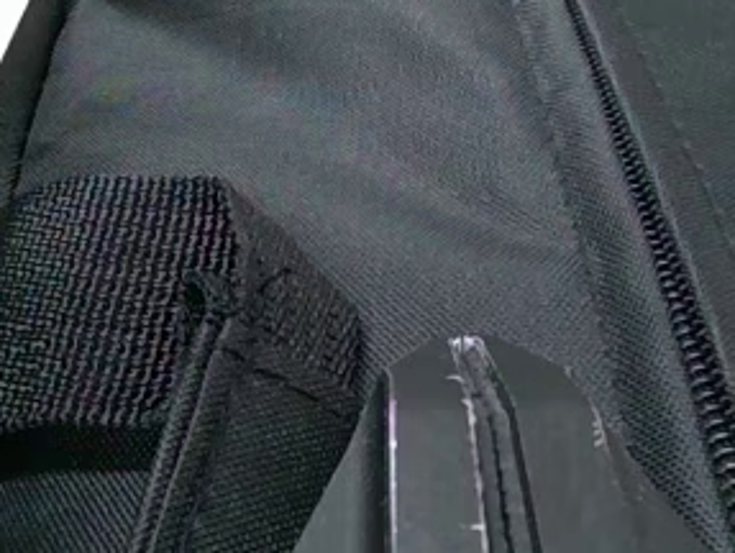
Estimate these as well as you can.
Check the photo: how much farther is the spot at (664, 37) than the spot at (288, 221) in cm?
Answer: 2.9 cm.
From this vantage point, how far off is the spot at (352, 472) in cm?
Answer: 7.0 cm.
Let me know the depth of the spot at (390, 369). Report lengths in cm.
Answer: 7.8 cm.
